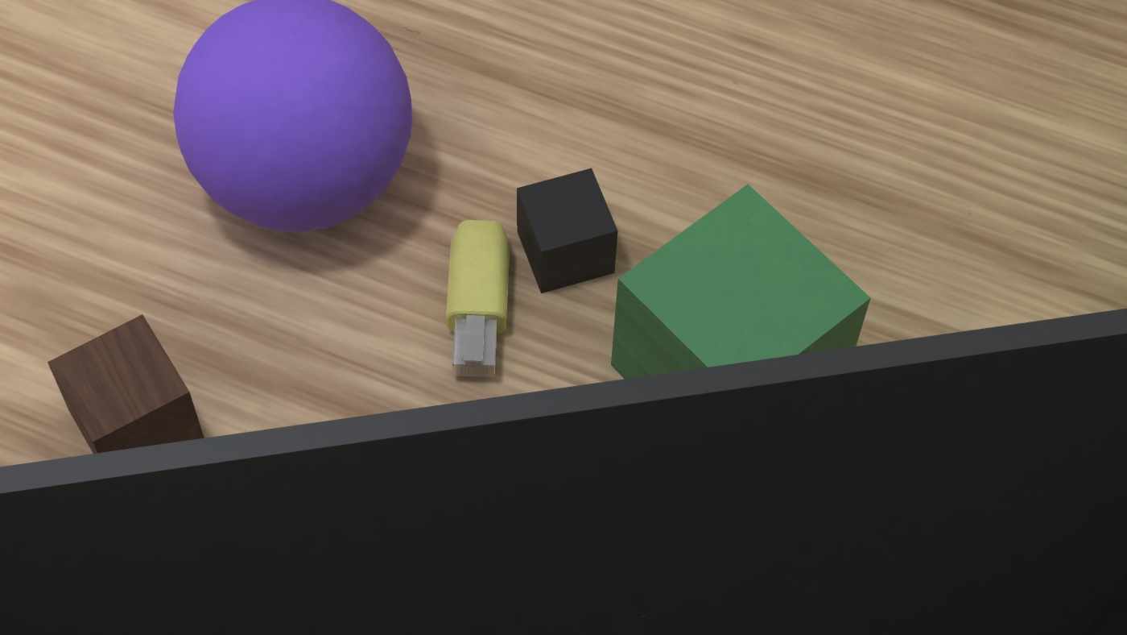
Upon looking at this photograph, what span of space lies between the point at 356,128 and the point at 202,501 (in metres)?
0.189

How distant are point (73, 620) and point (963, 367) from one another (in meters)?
0.181

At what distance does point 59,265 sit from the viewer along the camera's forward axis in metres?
0.550

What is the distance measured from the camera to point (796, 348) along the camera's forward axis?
48.7 centimetres

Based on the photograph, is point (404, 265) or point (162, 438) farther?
point (404, 265)

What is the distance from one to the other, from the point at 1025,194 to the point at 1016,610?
0.150 m

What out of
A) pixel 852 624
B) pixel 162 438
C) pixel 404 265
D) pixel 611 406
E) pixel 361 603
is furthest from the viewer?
pixel 404 265

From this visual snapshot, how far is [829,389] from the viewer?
0.347 meters

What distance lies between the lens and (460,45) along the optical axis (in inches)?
23.37

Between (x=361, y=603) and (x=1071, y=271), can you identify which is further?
(x=1071, y=271)

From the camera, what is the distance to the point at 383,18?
599mm

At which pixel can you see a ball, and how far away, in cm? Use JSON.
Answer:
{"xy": [292, 113], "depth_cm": 50.5}

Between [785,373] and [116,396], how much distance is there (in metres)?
0.221

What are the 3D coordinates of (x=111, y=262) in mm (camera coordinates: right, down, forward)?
(-131, -16, 551)

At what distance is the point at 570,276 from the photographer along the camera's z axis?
1.790 feet

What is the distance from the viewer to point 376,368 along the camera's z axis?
21.06 inches

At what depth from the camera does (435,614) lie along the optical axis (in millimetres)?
408

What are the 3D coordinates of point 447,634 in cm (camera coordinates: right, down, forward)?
(-2.6, 7.0, 41.9)
